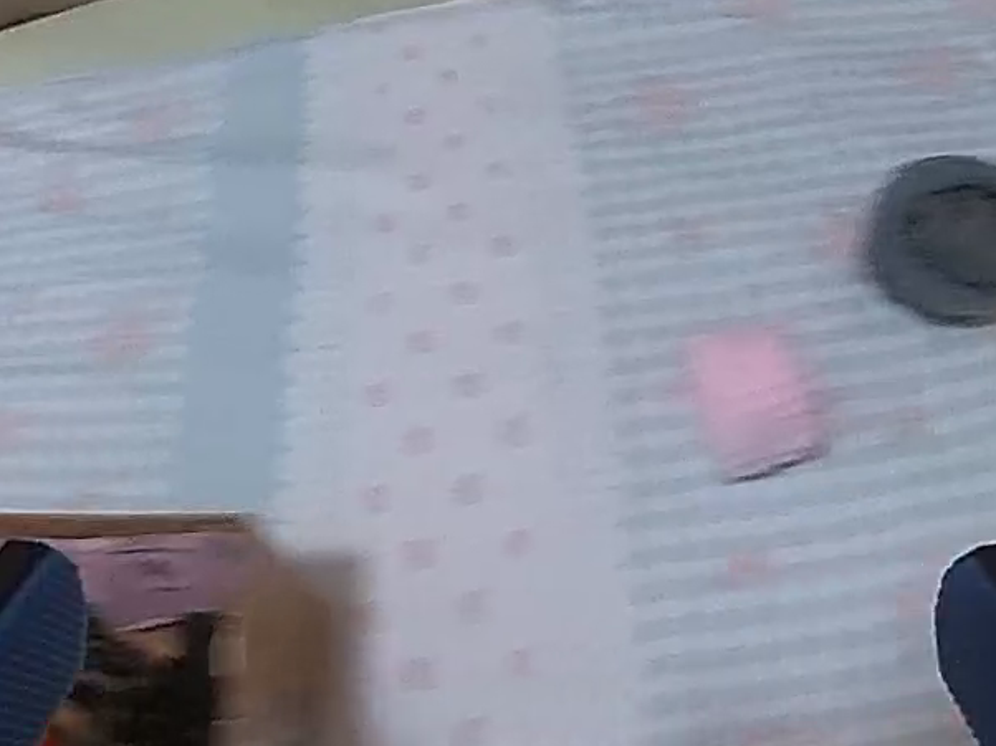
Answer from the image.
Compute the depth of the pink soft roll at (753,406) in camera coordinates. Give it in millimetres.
It's 451 millimetres away.
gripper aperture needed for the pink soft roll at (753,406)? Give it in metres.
About 0.055 metres, judging by the image.
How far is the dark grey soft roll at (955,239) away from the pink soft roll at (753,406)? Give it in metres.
Looks like 0.133 metres.
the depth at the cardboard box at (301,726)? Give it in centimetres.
Around 41.0 centimetres.
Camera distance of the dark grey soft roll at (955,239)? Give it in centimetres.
It's roughly 46.4 centimetres from the lens.
